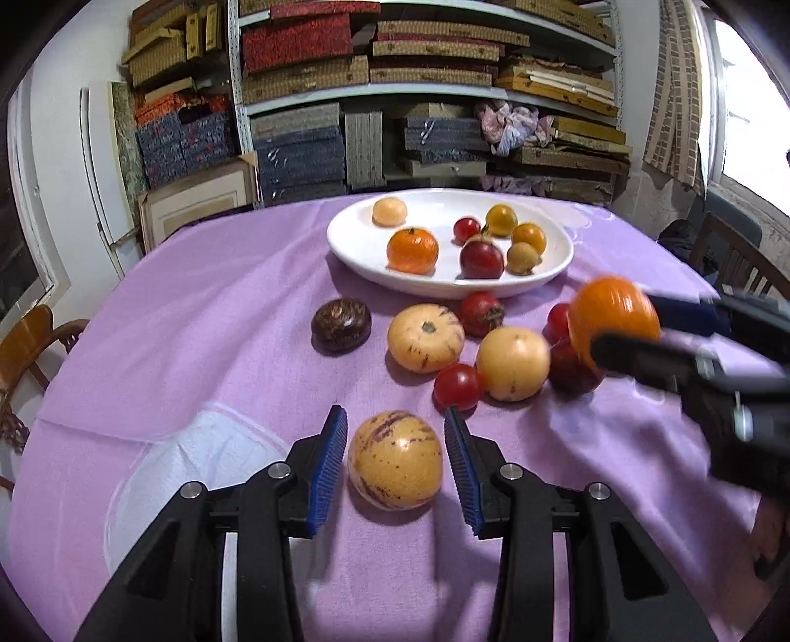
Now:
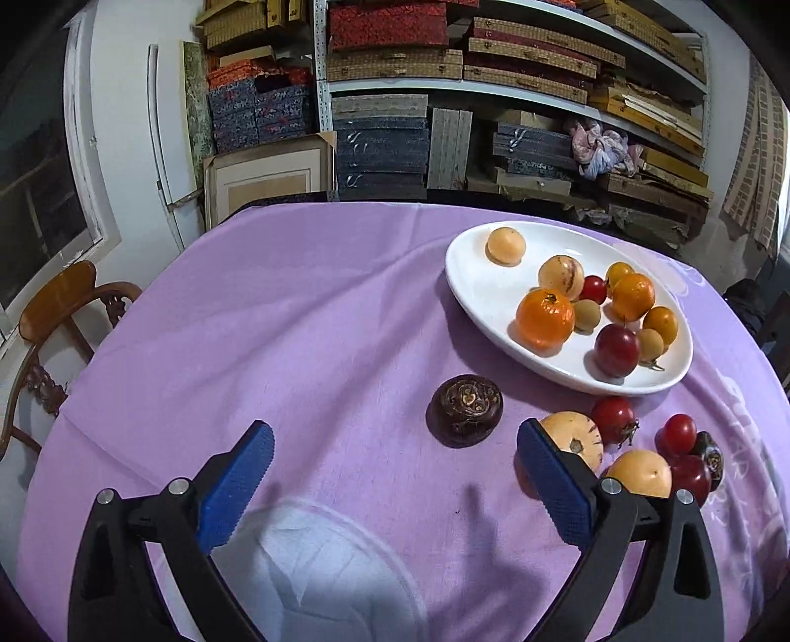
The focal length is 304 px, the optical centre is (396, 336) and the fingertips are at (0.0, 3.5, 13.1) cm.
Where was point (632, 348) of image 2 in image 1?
[491, 255]
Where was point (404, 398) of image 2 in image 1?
[291, 328]
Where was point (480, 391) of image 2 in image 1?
[346, 306]
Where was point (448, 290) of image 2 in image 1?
[330, 249]
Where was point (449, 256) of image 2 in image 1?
[331, 225]
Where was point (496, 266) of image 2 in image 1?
[382, 229]
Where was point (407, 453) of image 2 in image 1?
[294, 365]
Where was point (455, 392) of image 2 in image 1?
[326, 310]
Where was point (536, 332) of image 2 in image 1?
[404, 261]
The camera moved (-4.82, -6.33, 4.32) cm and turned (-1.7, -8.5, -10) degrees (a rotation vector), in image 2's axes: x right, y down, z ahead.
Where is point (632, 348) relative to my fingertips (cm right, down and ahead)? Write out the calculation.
Match in image 1: (491, 255)
Lens distortion: too large to triangulate
Depth ≈ 16.8 cm
Right of the camera ≈ 16.7 cm
Down from the camera ≈ 0.9 cm
Offset = (right, down, depth) − fingertips = (16.7, 0.9, 16.8) − (0.0, 3.5, 13.1) = (16.7, -2.6, 3.7) cm
Would closing now pinch that exact spot? no
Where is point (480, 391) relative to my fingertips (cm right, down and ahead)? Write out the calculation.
Match in image 1: (346, 306)
Lens distortion: small
Corrected for the turn = (346, 306) rotated by (1.7, 8.5, 10) degrees = (398, 293)
Parallax in y = 293 − 391 = -98 px
Pixels from centre = 293 − 336 = -43 px
Depth = (focal length × move down − pixels from centre × move ahead) ÷ parallax = (304 × (-6.33) − (-43) × 4.32) ÷ (-98) = (-1924.32 − (-185.76)) ÷ (-98) = -1738.56 ÷ (-98) = 17.7 cm
Right of the camera ≈ 5.1 cm
Down from the camera ≈ 3.4 cm
Offset = (right, down, depth) − fingertips = (5.1, 3.4, 17.7) − (0.0, 3.5, 13.1) = (5.1, -0.1, 4.6) cm
Would closing now pinch that exact spot? no
